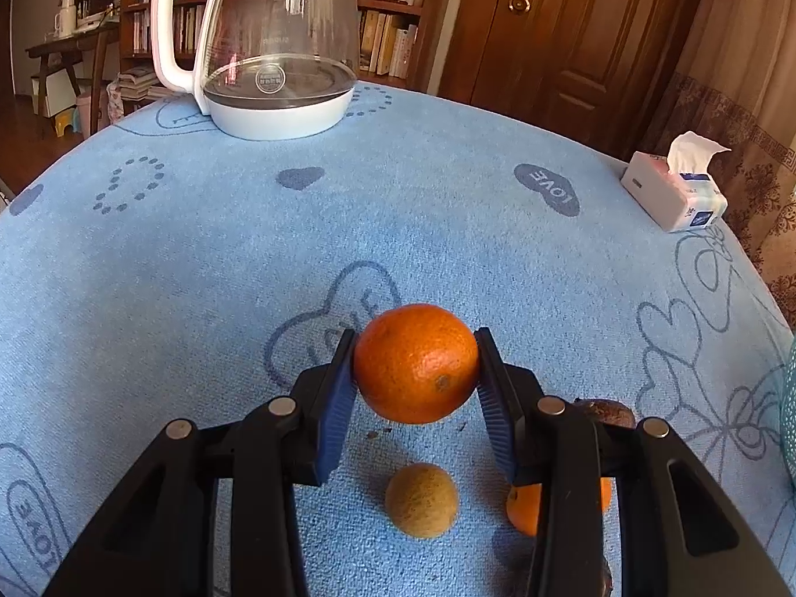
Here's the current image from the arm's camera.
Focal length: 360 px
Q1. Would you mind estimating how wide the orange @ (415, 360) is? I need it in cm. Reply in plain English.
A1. I'd say 3.6 cm.

